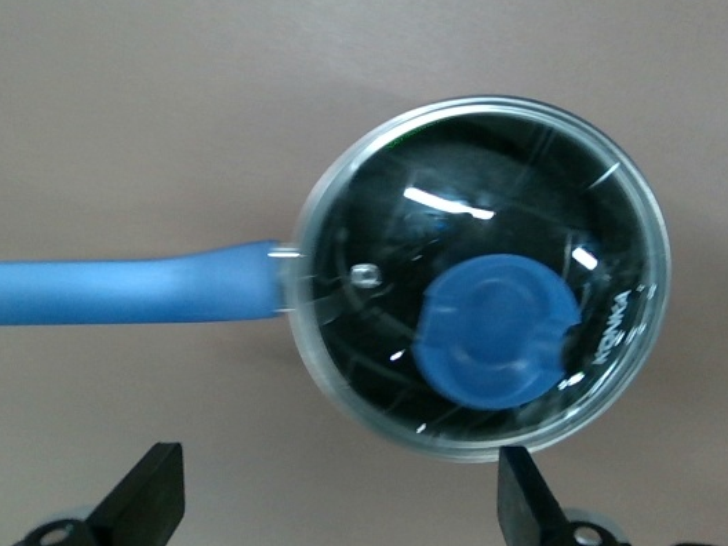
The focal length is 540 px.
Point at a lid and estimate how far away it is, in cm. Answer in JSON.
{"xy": [477, 281], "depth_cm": 21.4}
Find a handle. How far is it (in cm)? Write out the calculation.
Position in the image: (226, 283)
Edge pixels: (103, 262), (107, 322)
Apparent size = sqrt((107 - 103)^2 + (322 - 262)^2) = 60 px
Real size ≈ 2.7 cm
Depth = focal length * real size / apparent size = 540 * 2.7 / 60 = 24.3 cm
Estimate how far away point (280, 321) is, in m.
0.334
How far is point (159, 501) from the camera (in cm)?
13.4
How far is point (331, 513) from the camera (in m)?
0.366
